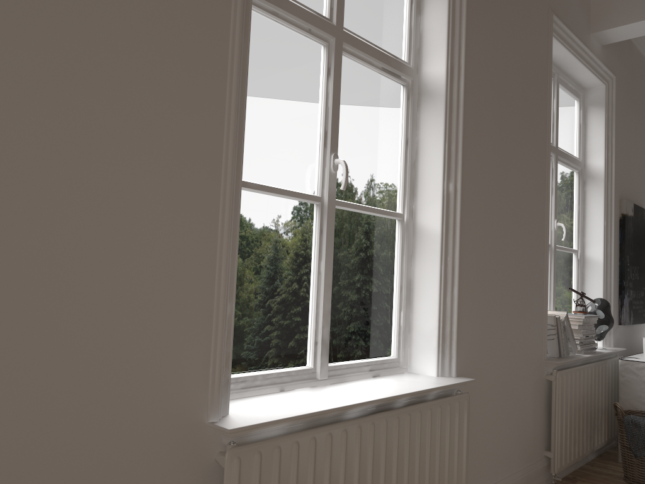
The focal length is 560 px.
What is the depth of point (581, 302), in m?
3.494
